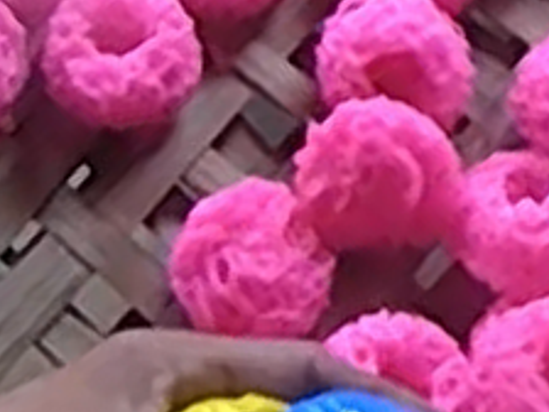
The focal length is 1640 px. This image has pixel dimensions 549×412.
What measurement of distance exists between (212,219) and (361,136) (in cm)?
5.6

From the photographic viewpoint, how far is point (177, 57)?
556mm

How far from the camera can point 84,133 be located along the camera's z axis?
0.568m

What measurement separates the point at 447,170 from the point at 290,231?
0.056 metres

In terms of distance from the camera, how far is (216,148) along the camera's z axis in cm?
57.9

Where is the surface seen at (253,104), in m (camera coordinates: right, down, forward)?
(-0.008, -0.037, 0.587)

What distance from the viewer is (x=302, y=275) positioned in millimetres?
541

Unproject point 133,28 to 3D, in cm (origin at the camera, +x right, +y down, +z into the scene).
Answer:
(-4.8, -6.0, 55.3)

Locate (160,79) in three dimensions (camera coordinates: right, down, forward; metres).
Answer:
(-0.039, -0.043, 0.555)

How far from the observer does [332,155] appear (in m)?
0.544

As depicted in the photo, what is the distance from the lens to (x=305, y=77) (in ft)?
1.928

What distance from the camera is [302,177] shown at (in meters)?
0.547

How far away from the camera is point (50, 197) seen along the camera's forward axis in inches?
22.19

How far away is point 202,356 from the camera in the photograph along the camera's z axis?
0.436m
